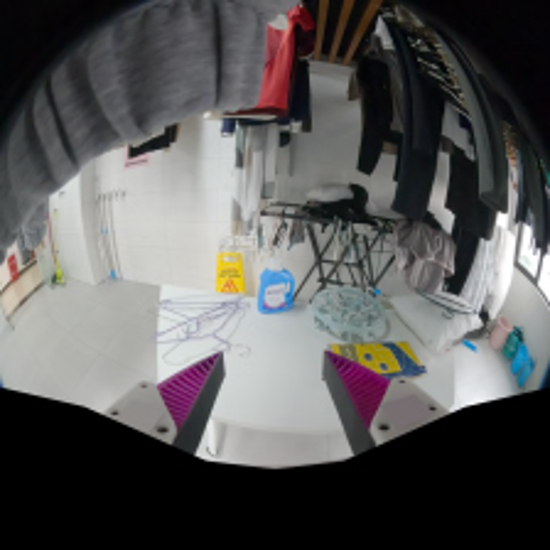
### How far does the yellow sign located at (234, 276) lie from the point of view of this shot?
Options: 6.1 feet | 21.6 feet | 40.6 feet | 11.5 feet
6.1 feet

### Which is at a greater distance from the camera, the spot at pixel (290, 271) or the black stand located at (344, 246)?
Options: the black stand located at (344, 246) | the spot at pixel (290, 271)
the spot at pixel (290, 271)

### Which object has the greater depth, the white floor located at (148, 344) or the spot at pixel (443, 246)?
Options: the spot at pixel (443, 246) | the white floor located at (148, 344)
the white floor located at (148, 344)

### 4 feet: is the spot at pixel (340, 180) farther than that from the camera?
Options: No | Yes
Yes

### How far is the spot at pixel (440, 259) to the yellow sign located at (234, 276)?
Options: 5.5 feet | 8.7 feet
5.5 feet

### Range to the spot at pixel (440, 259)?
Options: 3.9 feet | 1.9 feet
3.9 feet

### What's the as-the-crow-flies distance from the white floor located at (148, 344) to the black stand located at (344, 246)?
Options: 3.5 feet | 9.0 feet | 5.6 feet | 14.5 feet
5.6 feet

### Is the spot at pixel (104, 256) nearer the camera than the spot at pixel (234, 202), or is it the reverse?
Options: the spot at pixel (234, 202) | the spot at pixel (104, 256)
the spot at pixel (234, 202)

